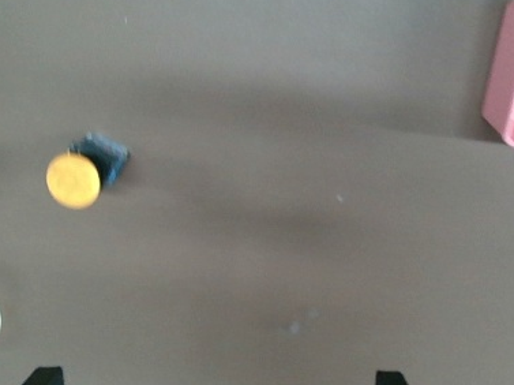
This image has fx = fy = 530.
Does the yellow cap at pixel (72,175) surpass 3.8 inches in width?
Answer: no
Work out how far the yellow cap at pixel (72,175) is from the camera's viewpoint.
Answer: 15.0 inches
